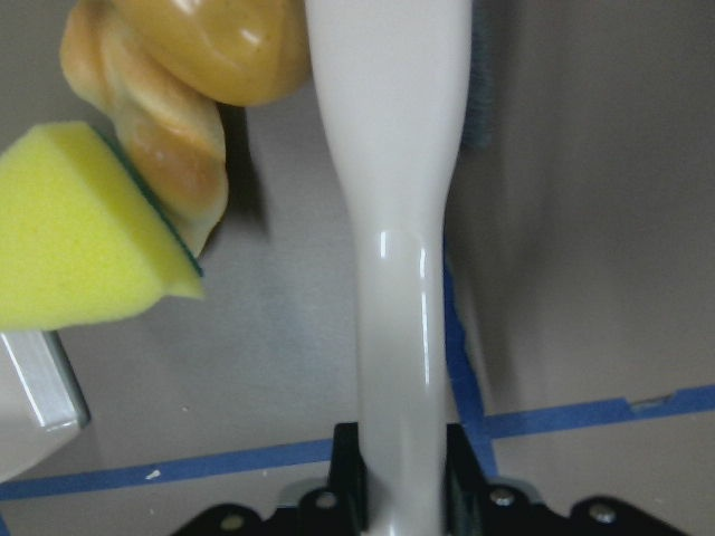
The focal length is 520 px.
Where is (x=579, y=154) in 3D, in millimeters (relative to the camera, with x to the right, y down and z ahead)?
(70, -37, 165)

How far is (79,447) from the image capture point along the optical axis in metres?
0.233

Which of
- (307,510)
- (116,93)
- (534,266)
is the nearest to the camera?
(307,510)

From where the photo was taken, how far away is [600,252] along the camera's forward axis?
0.564 ft

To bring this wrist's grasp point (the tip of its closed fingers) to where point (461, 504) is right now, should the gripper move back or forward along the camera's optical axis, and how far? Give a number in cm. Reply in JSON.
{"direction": "back", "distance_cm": 3.7}

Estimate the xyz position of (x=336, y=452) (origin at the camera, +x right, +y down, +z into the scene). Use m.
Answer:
(-0.006, 0.049, 0.139)

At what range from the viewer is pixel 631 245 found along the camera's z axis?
0.170 meters

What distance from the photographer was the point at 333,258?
18.8cm

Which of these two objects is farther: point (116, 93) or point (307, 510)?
point (116, 93)

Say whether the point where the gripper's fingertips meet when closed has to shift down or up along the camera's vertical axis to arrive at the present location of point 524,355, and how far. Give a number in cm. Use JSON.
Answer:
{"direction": "up", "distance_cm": 2.7}

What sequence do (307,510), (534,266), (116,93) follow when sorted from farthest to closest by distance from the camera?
(534,266) > (116,93) > (307,510)

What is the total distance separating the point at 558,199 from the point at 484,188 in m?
0.024

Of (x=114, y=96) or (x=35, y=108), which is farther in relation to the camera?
(x=35, y=108)

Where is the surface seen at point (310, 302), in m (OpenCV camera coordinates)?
(-0.018, 0.012, 0.194)

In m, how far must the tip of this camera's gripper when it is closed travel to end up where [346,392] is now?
0.046

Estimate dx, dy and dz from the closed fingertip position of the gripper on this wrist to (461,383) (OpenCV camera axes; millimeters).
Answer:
(26, -15, 32)

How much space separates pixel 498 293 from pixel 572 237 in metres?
0.030

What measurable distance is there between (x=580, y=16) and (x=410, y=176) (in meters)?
0.082

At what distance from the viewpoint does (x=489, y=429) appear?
0.196m

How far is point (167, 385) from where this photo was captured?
21.5cm

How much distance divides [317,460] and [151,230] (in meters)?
0.118

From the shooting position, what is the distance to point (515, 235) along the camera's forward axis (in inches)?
6.89

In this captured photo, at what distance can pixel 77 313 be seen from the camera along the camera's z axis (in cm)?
15.5

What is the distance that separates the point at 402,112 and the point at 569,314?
0.328 ft

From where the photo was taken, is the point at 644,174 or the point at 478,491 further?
the point at 644,174

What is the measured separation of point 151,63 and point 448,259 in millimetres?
112

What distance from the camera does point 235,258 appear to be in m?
0.195
